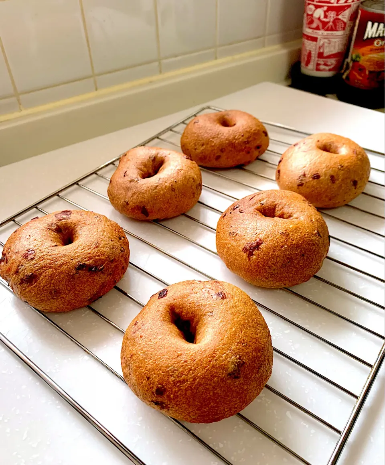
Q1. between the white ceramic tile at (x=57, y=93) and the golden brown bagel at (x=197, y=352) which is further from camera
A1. The white ceramic tile.

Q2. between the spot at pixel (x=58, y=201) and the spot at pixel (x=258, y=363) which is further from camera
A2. The spot at pixel (x=58, y=201).

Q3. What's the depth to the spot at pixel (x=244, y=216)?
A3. 53.7 centimetres.

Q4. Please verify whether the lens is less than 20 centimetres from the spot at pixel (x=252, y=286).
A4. No.

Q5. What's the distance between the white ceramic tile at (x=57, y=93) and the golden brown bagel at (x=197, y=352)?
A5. 36.2 centimetres.

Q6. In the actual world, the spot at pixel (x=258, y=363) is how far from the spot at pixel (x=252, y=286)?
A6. 9.9 centimetres.

